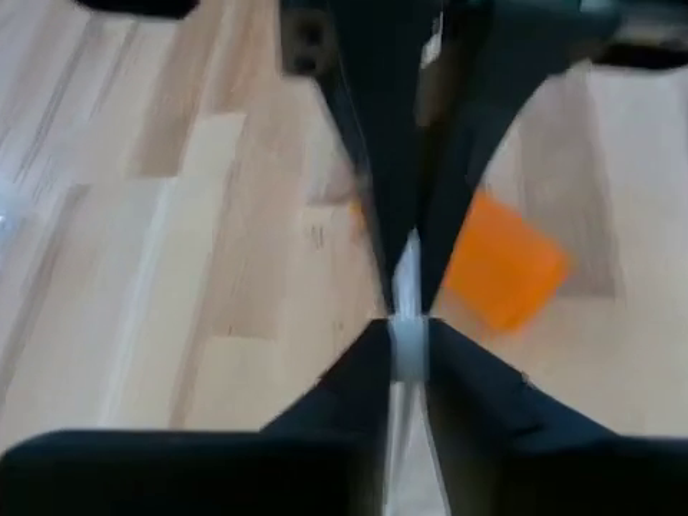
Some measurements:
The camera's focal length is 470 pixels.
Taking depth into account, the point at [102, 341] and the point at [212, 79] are 203 millimeters apart.
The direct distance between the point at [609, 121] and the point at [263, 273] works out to 223 millimeters.
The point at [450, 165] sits 108 millimeters from the camera.
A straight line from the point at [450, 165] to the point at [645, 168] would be 206 millimeters long.
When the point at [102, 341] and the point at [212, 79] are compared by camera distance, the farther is the point at [212, 79].
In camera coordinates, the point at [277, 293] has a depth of 264 millimeters.
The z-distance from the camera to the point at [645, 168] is 253 millimeters.
